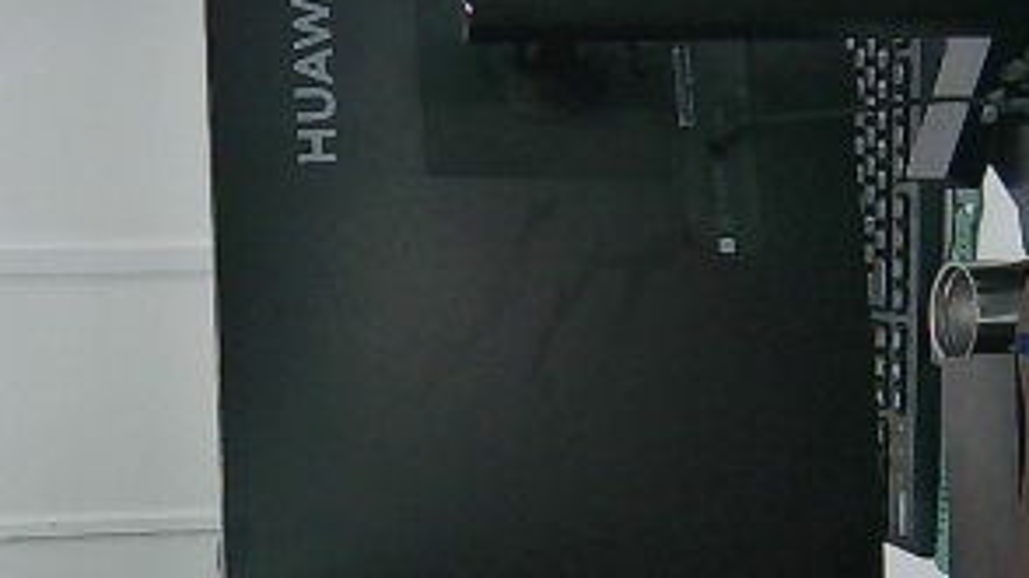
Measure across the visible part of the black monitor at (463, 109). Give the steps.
Actual size ≈ 31.0 cm
Opposite edges: (213, 118), (846, 97)
Size in pixels = √((846 − 213)² + (118 − 97)²) = 633 px
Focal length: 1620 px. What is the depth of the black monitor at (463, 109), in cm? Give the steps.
Distance = focal length × actual size / size in pixels = 1620 × 31.0 / 633 = 79.3 cm
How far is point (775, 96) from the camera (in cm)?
79.5
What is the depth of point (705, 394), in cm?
76.4
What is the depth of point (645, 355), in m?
0.760
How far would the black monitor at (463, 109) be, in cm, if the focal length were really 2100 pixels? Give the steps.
Distance = focal length × actual size / size in pixels = 2100 × 31.0 / 633 = 102.8 cm
